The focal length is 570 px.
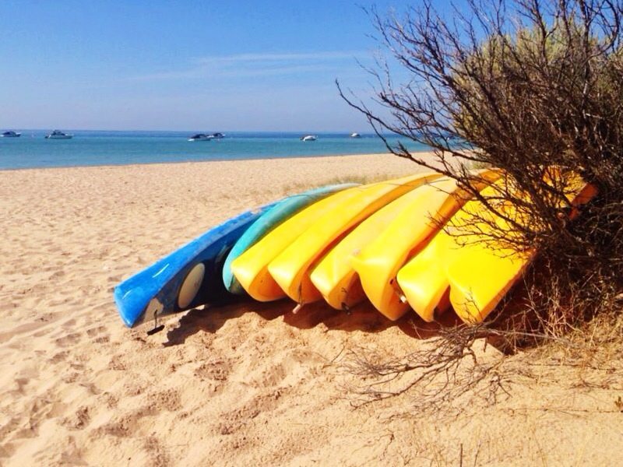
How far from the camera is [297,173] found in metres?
18.0

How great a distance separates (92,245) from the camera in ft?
20.5

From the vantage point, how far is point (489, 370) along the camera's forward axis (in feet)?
7.80

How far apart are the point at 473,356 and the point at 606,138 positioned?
102cm

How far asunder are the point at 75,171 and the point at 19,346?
1613 centimetres

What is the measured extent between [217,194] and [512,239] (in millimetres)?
9251

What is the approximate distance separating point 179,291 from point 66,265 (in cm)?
222

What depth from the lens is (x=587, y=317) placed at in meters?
2.56

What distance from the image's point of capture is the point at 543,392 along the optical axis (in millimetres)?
2191

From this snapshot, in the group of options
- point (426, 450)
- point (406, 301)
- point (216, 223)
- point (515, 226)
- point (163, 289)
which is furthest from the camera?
point (216, 223)

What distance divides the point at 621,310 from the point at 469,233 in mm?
772

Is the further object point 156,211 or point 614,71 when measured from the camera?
point 156,211

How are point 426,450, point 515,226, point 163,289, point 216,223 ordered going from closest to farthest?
point 426,450 → point 515,226 → point 163,289 → point 216,223

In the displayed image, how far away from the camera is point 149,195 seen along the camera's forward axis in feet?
37.0

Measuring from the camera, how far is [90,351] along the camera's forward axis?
133 inches

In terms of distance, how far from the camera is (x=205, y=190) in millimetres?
12289

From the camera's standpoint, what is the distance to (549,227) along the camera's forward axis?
2.38 meters

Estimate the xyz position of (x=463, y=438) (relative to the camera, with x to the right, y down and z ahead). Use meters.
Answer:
(0.55, 0.74, 2.05)

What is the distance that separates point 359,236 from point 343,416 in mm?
1199

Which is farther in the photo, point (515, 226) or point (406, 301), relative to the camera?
point (406, 301)

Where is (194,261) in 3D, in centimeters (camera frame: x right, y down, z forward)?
(-76, 18, 368)

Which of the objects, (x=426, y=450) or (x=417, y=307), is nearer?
(x=426, y=450)

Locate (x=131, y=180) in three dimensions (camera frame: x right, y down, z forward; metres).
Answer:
(-4.81, -1.43, 15.23)
